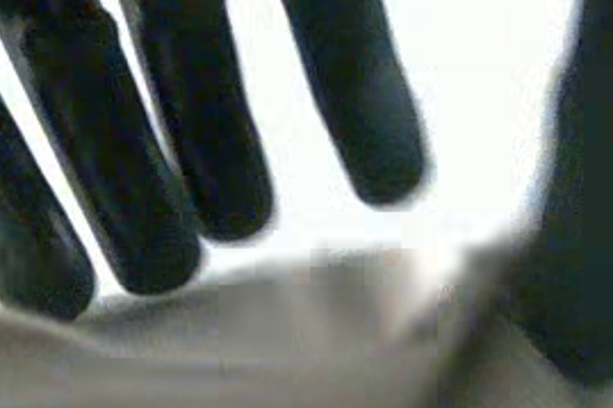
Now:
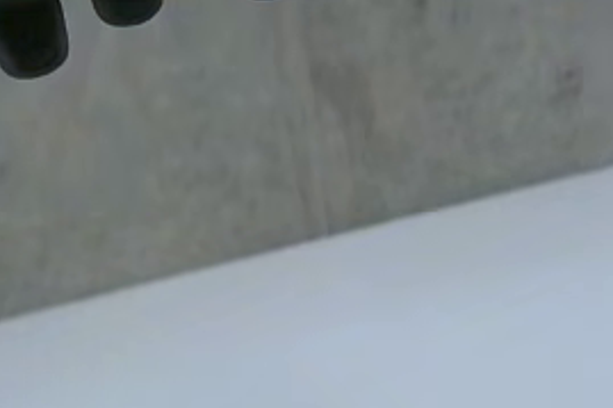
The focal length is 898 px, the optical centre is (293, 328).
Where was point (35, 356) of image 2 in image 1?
out of view
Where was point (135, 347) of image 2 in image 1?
out of view
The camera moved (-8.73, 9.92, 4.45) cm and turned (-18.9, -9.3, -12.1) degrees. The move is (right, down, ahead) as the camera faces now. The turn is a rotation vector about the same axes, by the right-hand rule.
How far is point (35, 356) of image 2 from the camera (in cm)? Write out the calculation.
Match in image 1: out of view, so can't triangulate
Depth ≈ 55.1 cm
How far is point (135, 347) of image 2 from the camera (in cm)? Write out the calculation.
Match in image 1: out of view, so can't triangulate
Depth ≈ 54.0 cm
